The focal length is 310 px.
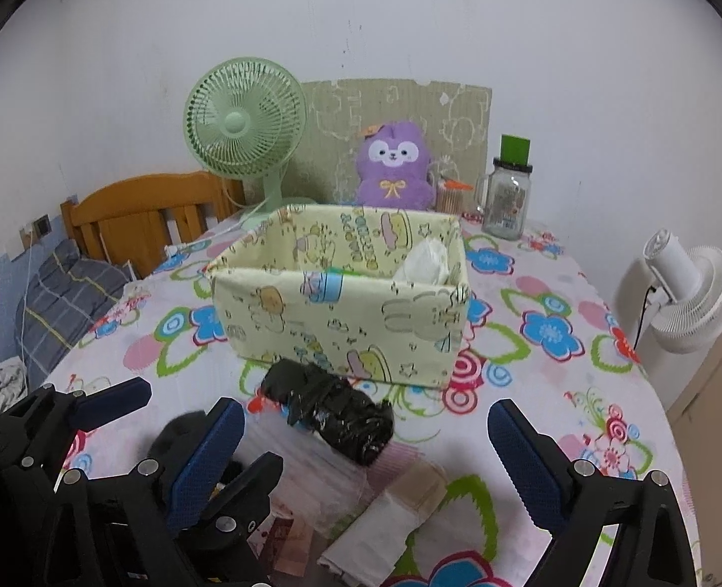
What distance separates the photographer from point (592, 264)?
60.8 cm

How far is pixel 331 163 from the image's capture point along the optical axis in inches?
24.99

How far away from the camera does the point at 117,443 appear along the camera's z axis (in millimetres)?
180

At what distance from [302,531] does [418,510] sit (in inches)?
2.72

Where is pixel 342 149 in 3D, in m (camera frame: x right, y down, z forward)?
(-0.039, -0.311, 0.614)

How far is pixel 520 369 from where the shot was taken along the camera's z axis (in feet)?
0.821

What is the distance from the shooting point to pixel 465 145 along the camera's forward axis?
1.827ft

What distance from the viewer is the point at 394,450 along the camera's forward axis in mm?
194

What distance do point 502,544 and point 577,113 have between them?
728mm

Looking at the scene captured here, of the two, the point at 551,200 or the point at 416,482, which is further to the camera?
the point at 551,200

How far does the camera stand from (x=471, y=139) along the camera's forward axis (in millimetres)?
547

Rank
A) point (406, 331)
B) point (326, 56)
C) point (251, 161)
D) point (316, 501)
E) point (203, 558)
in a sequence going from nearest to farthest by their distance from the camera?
point (203, 558), point (316, 501), point (406, 331), point (251, 161), point (326, 56)

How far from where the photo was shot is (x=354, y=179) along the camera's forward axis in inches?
25.41

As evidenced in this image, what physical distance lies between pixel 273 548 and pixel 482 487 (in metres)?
0.137

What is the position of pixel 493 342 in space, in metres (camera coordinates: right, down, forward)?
(0.131, 0.047, 0.283)

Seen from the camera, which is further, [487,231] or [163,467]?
[487,231]

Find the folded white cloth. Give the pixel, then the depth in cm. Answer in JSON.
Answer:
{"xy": [378, 533], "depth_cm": 13.1}

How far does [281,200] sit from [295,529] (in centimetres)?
56.8
